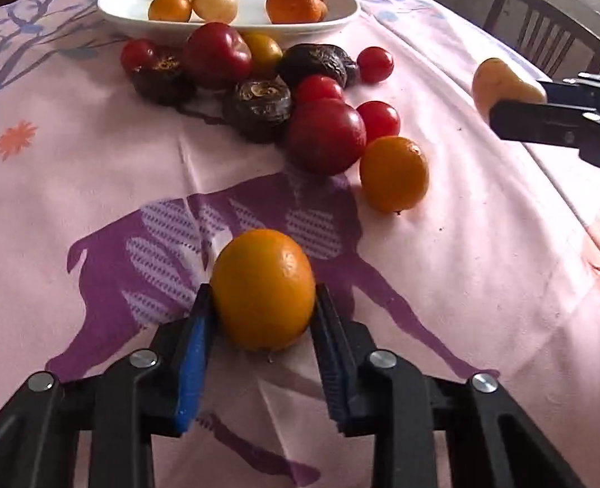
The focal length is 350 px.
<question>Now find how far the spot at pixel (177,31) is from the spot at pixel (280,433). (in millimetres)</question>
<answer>It comes to 238 mm.</answer>
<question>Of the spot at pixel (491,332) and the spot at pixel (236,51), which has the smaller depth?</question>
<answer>The spot at pixel (491,332), it seems.</answer>
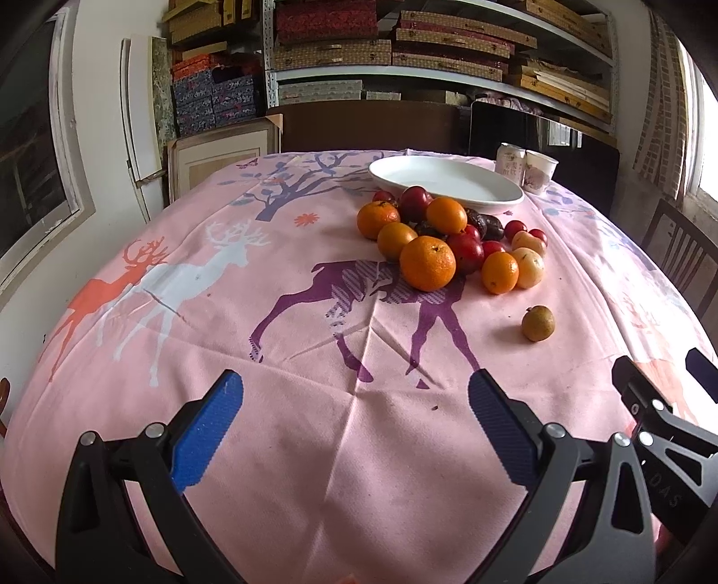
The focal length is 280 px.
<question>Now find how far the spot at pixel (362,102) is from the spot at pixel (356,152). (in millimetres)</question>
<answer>It comes to 671 mm.</answer>
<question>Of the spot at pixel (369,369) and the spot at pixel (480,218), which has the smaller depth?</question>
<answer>The spot at pixel (369,369), it seems.</answer>
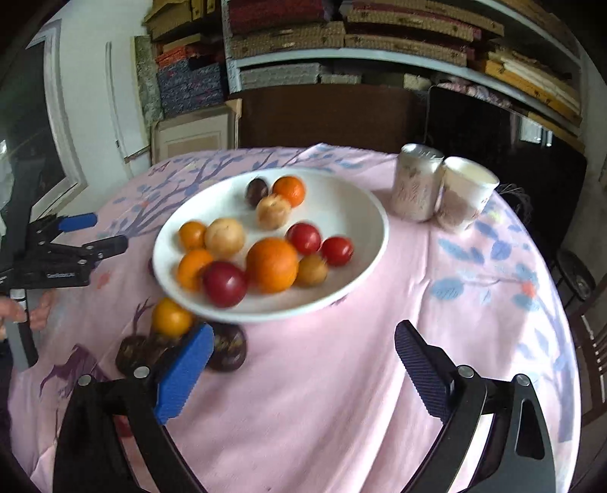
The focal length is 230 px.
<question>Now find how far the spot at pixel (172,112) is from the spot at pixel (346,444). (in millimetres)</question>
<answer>It comes to 1715 mm.</answer>
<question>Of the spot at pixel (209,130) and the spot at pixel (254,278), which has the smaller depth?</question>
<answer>The spot at pixel (254,278), it seems.</answer>
